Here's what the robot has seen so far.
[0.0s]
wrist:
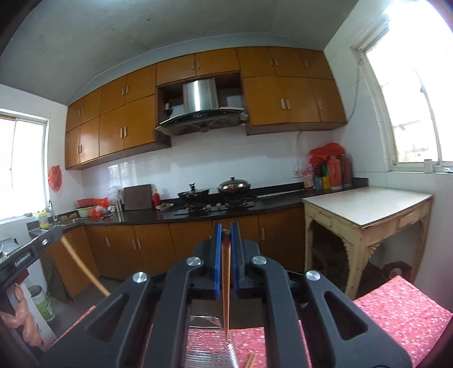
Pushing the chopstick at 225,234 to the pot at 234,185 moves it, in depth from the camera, farther
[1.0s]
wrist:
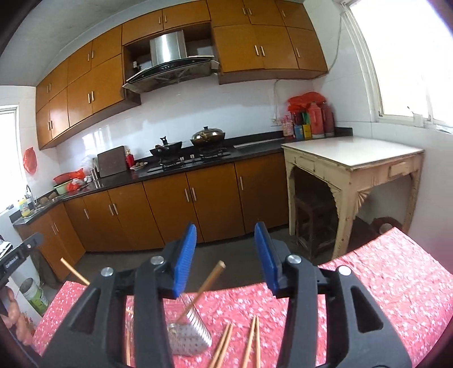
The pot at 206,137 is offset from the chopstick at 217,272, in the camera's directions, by 148 millimetres to the left, 495 millimetres up and 1206 millimetres forward.
